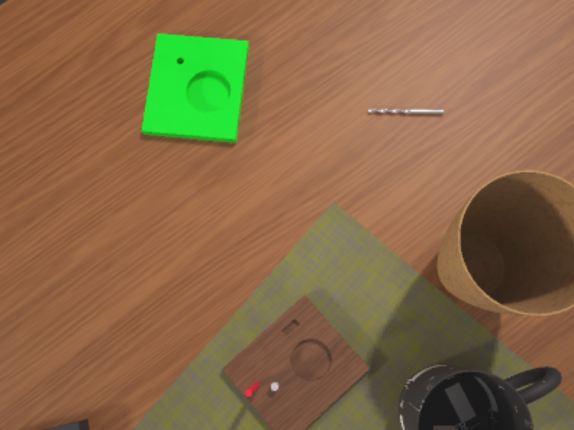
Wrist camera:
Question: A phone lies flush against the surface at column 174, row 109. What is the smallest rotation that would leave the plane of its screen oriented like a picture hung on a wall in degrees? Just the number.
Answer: 90

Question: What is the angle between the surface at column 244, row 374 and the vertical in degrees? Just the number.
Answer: 90

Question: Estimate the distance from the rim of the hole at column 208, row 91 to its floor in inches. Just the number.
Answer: 0.3

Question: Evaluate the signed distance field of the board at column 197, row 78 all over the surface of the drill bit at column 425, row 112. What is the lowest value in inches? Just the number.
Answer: 4.4

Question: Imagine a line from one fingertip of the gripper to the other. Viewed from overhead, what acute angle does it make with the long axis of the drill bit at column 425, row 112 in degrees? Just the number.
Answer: 3

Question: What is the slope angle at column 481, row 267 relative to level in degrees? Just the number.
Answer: 0

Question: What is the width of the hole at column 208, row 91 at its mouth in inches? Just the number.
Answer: 1.5

